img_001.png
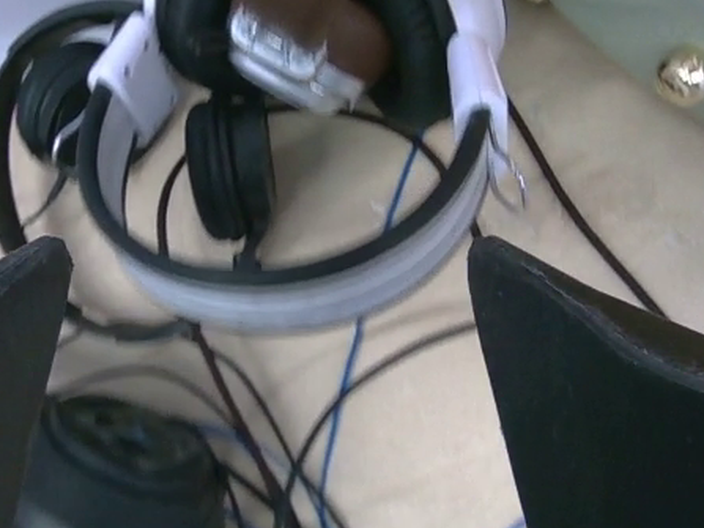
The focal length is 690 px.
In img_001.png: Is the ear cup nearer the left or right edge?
left
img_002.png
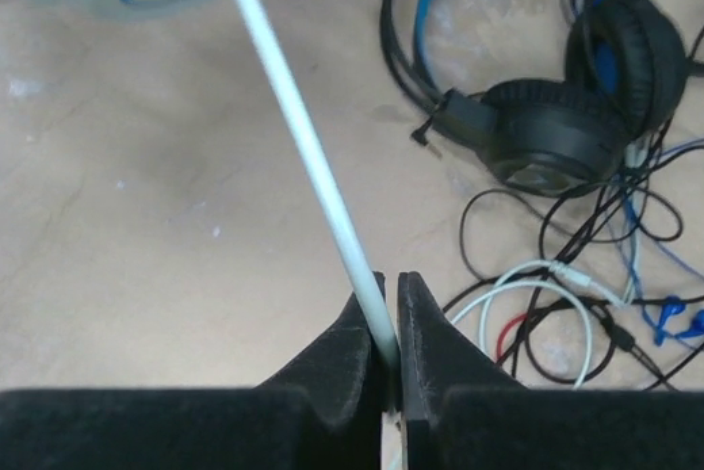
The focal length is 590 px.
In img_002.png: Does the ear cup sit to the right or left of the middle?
right
